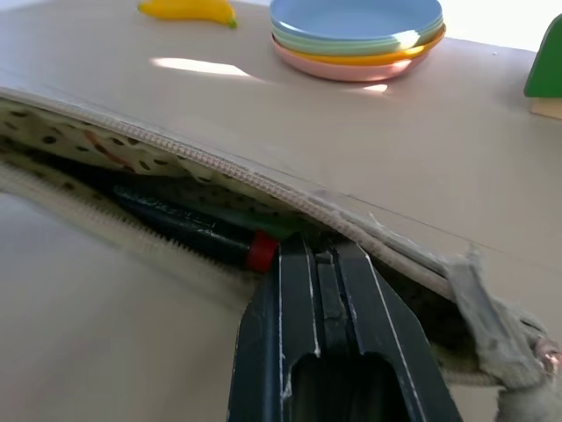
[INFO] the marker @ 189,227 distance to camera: 11.5 centimeters
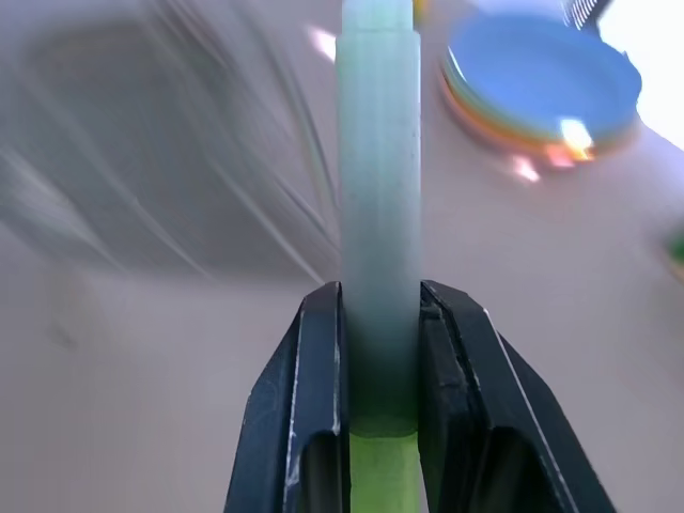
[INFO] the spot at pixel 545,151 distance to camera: 36.9 centimeters
